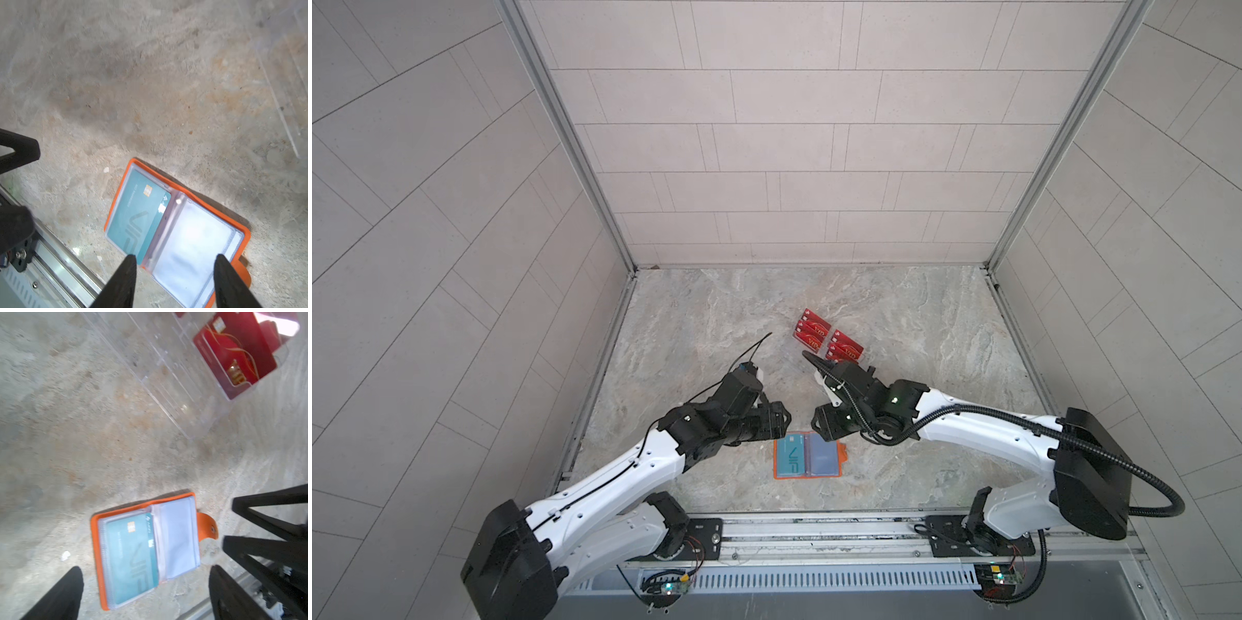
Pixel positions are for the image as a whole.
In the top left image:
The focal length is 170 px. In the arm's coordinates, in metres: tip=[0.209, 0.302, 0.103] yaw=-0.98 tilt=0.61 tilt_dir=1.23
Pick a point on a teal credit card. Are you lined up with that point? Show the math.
Teal credit card: at (137, 213)
Going straight down, the gripper lands at: (202, 221)
Gap right in the image ≈ -0.072 m
Gap up in the image ≈ 0.002 m
Image right, in the arm's axes = (cos(yaw), sin(yaw)) = (cos(-0.98), sin(-0.98)) = (0.557, -0.830)
Image up, in the arm's axes = (-sin(yaw), cos(yaw)) = (0.830, 0.557)
Move = gap right · image right + gap up · image up = -0.072 · (0.557, -0.830) + 0.002 · (0.830, 0.557) = (-0.038, 0.061) m
Goal = tip + move = (0.209, 0.302) + (-0.038, 0.061) = (0.171, 0.363) m
Length of the move = √((-0.038)² + 0.061²) = 0.072 m
Lined up (within 0.02 m)? 0.072 ≥ 0.02, so no
